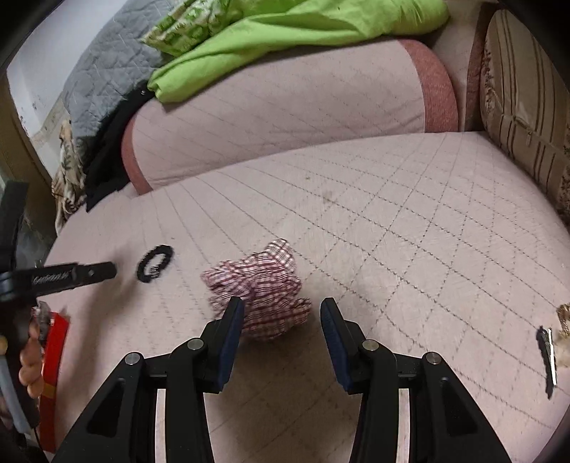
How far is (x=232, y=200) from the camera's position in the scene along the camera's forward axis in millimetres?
289

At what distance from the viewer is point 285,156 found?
34.0cm

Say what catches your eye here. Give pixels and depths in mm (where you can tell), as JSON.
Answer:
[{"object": "striped cushion", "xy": [524, 95]}, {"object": "green blanket", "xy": [285, 32]}, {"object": "red-and-white checked scrunchie", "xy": [263, 291], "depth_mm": 149}, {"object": "black hair clip", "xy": [547, 352]}]

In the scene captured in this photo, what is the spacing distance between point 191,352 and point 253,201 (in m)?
0.23

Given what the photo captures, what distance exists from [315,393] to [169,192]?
0.42 metres

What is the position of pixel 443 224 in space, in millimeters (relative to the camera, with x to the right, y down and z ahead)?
(156, -21, 168)

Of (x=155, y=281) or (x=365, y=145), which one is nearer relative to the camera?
(x=155, y=281)

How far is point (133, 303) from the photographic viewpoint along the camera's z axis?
0.21m

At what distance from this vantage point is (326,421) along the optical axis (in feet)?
0.34

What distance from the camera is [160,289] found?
0.22 m

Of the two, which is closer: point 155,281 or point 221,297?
point 221,297

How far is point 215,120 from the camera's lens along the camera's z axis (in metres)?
0.35

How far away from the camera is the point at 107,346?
0.596 feet

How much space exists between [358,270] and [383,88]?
33.1 cm

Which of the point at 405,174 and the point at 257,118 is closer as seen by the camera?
the point at 405,174

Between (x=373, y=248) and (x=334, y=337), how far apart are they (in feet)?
0.38

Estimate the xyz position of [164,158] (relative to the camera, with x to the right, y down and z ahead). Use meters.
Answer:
(-0.259, -0.194, 0.409)

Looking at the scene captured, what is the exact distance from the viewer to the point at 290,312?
0.14m
